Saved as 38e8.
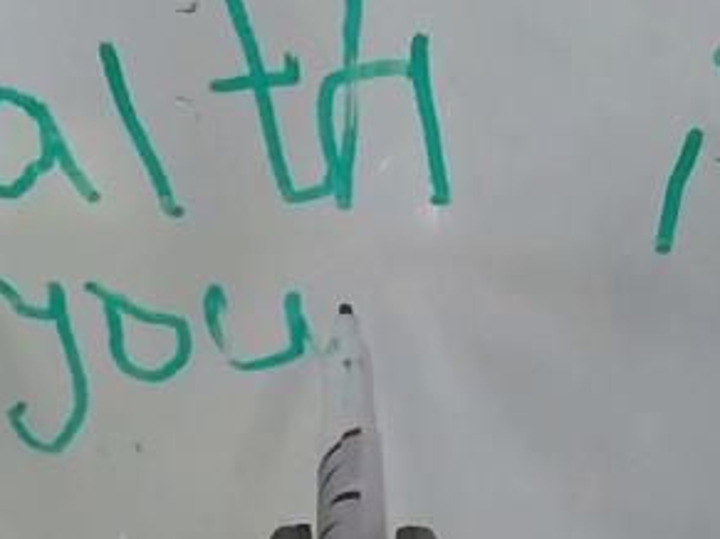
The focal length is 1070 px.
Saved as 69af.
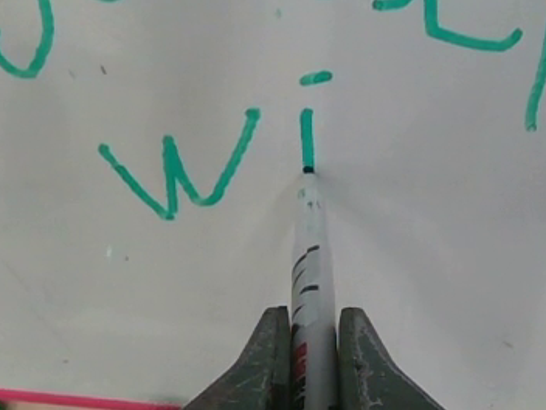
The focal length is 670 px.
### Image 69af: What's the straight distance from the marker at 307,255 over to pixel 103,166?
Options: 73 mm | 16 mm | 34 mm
73 mm

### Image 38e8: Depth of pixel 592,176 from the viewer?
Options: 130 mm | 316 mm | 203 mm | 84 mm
203 mm

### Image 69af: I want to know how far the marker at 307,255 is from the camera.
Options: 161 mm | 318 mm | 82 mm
161 mm

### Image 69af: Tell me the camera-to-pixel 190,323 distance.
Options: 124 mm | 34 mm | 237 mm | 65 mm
237 mm

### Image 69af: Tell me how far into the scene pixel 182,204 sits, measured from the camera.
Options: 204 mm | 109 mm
204 mm

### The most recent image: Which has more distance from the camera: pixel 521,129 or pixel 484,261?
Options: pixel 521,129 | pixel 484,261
pixel 484,261

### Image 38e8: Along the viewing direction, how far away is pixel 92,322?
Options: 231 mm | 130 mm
231 mm

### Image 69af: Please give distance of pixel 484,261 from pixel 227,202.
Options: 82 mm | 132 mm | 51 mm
82 mm

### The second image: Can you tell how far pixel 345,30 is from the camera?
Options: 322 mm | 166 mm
166 mm

